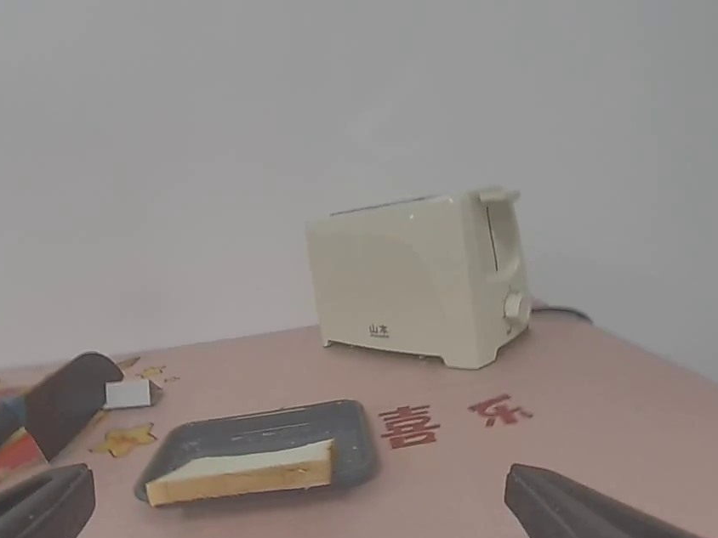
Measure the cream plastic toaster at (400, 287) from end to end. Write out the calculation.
Actual size: about 22.9 cm
Edge pixels: (315, 297), (524, 273)
Apparent size = sqrt((524 - 315)^2 + (297 - 273)^2) = 210 px
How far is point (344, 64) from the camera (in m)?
0.610
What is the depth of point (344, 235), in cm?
46.9
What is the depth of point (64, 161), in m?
0.647
